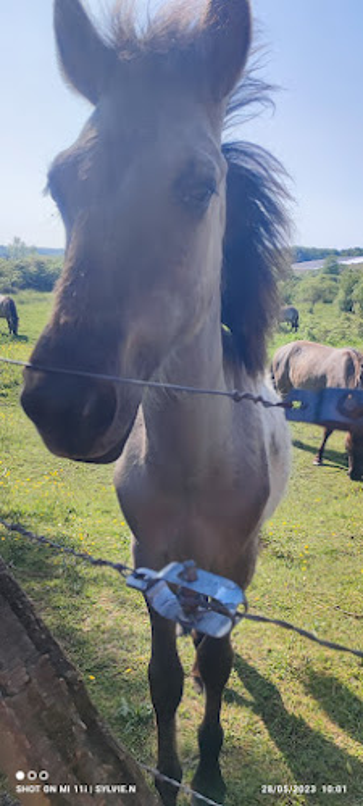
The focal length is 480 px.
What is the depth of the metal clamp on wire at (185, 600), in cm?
110.7
